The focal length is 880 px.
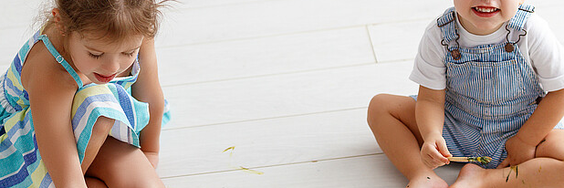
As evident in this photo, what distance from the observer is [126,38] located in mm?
917

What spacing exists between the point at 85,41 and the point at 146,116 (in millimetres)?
286

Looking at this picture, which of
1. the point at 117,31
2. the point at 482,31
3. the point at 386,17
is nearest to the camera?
the point at 117,31

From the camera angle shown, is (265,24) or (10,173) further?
(265,24)

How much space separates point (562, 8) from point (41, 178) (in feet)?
3.20

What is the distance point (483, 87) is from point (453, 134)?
102mm

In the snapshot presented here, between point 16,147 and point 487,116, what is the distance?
623 millimetres

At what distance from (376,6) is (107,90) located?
690mm

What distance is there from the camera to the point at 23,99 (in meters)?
1.12

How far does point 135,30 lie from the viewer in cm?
92

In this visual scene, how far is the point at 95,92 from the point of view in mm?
1080

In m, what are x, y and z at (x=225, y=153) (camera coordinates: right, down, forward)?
(-0.08, 0.09, 1.31)

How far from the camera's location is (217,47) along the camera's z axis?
5.15ft

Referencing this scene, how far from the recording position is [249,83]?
1.46m

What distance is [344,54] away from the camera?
1.51 metres

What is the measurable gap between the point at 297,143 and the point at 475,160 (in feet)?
0.87

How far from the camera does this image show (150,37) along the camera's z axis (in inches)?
38.6

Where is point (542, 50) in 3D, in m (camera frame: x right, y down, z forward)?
(0.32, -0.05, 1.09)

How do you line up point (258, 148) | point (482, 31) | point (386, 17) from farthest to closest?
1. point (386, 17)
2. point (258, 148)
3. point (482, 31)

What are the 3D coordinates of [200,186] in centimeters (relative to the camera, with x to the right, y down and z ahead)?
(-12, 13, 125)

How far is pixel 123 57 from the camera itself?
946 mm

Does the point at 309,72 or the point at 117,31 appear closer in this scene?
the point at 117,31
